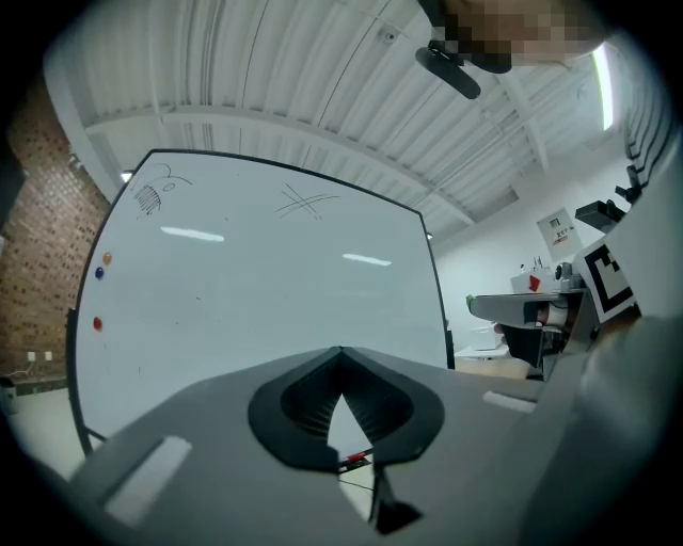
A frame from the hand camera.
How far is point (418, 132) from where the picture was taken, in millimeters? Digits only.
1336

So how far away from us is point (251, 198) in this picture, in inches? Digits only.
15.7

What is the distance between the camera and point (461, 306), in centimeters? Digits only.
275.8

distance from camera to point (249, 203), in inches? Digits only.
15.5

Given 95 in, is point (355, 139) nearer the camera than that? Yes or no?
Yes.

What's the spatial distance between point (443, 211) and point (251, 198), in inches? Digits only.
123.0

